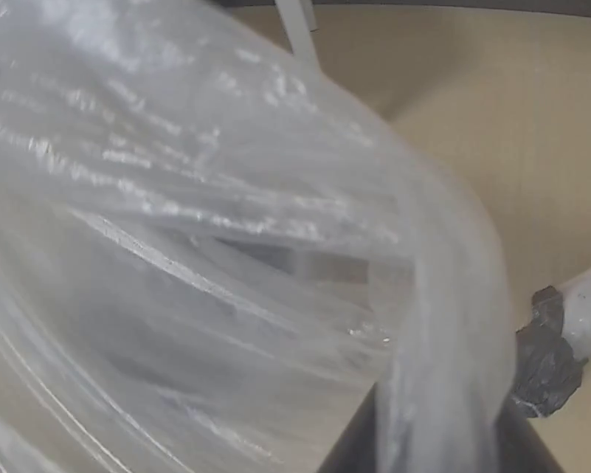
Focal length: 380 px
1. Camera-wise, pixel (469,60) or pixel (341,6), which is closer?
Pixel (469,60) is nearer the lens.
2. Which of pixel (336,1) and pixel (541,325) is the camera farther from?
I'd go with pixel (336,1).
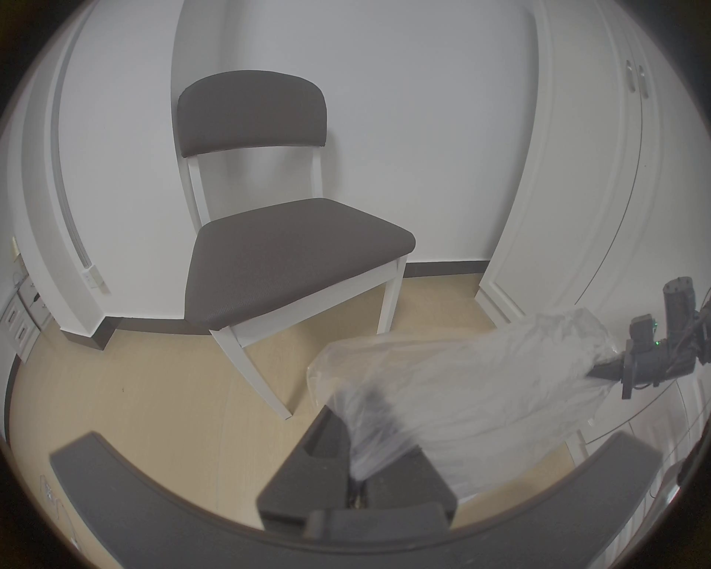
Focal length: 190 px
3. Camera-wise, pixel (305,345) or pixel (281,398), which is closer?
Pixel (281,398) is nearer the lens.
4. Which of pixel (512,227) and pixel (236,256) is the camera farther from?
I'd go with pixel (512,227).
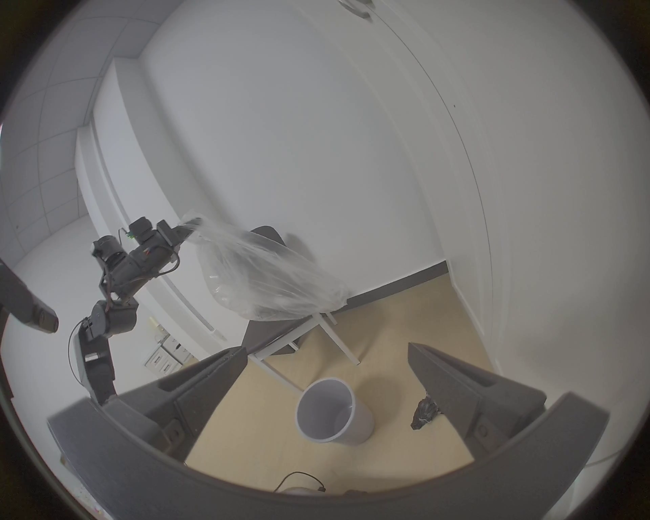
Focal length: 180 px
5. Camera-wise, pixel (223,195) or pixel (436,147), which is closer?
Pixel (436,147) is nearer the lens.
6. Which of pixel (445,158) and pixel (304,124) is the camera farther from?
I'd go with pixel (304,124).
